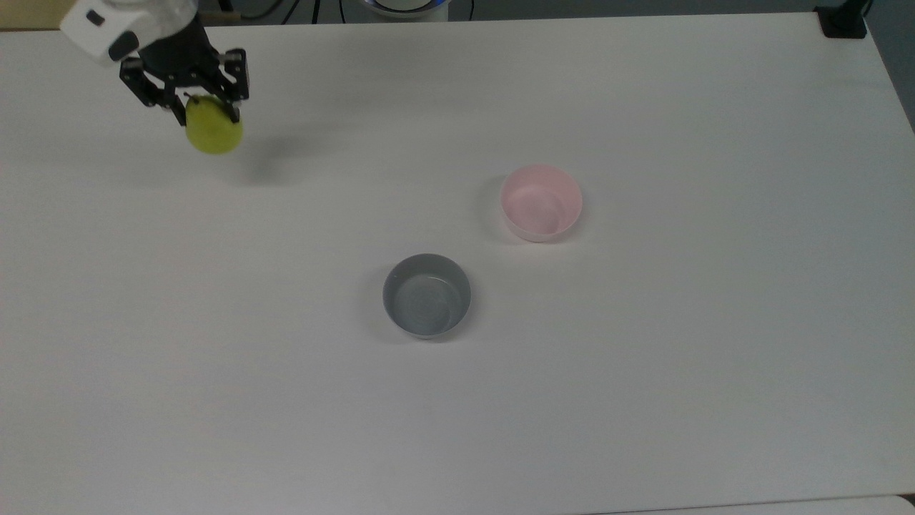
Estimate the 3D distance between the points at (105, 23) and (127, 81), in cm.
13.4
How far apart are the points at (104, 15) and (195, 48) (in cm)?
9.5
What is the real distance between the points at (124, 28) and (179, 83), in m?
0.139
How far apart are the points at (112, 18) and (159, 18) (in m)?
0.040
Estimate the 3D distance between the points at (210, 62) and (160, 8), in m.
0.109
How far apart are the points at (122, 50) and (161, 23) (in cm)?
4.5
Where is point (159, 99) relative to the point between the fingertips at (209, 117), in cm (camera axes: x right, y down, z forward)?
-3.9, -1.1, -5.1
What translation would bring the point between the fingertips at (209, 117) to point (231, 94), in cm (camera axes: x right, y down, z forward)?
4.5, -1.9, -4.4
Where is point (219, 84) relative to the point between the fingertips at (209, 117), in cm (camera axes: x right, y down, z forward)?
3.5, -2.6, -6.0
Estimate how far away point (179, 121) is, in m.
0.800
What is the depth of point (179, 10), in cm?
62.7
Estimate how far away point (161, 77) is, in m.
0.729
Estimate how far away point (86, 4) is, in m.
0.610
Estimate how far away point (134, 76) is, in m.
0.724
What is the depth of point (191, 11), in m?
0.643
